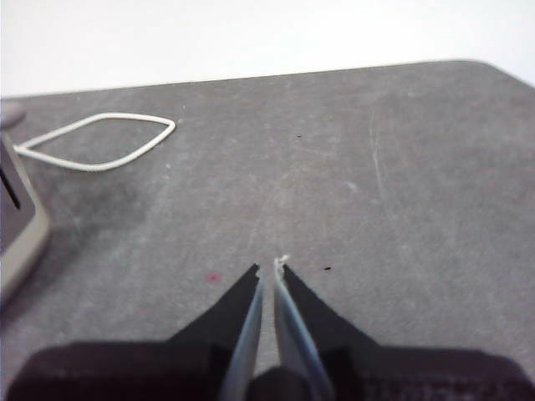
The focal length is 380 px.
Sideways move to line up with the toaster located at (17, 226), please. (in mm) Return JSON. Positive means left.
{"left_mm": 189}

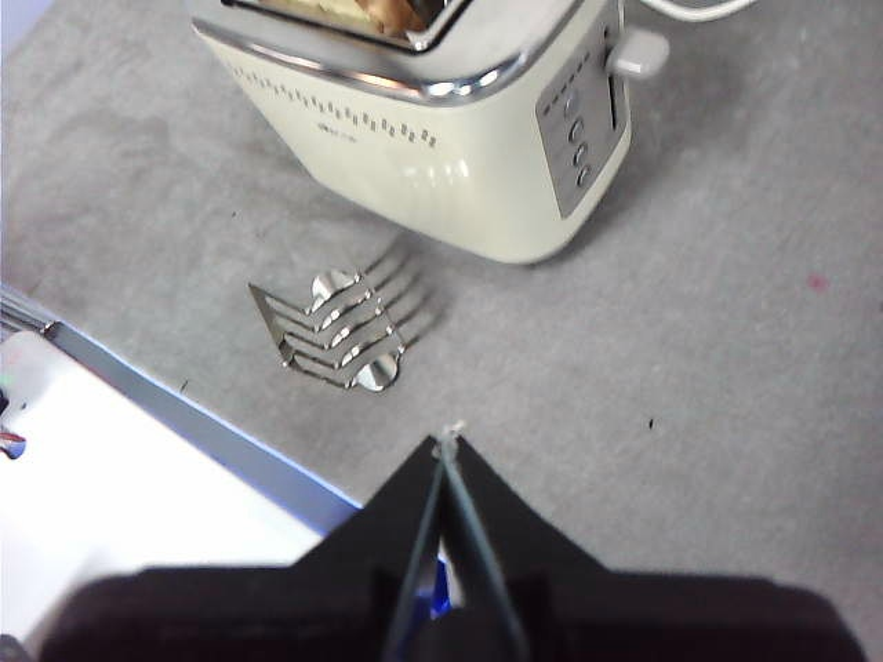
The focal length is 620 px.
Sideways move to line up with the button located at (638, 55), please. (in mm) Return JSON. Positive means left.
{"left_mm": -95}

